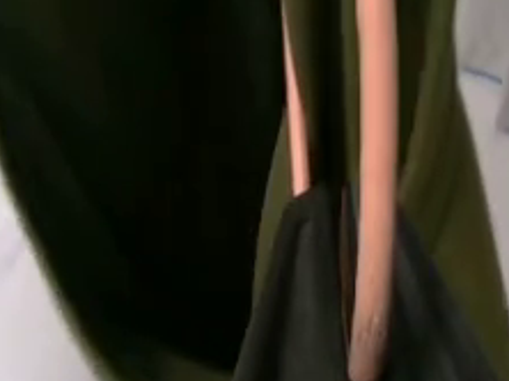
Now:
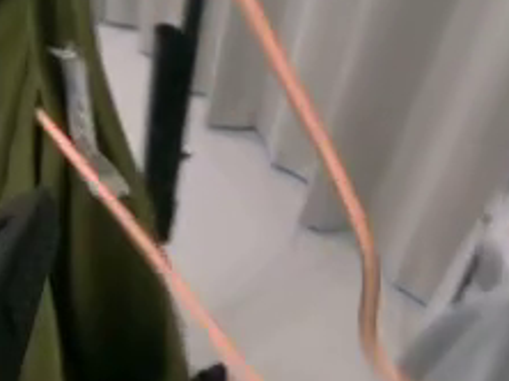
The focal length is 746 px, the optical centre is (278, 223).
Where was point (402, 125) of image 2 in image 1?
out of view
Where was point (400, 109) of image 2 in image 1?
out of view
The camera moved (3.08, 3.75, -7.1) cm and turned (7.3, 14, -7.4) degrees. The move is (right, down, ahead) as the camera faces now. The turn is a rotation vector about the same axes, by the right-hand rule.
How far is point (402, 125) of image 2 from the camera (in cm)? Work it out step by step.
Same point in image 1: out of view, so can't triangulate
Depth ≈ 145.9 cm
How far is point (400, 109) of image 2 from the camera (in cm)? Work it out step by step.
Same point in image 1: out of view, so can't triangulate
Depth ≈ 143.8 cm
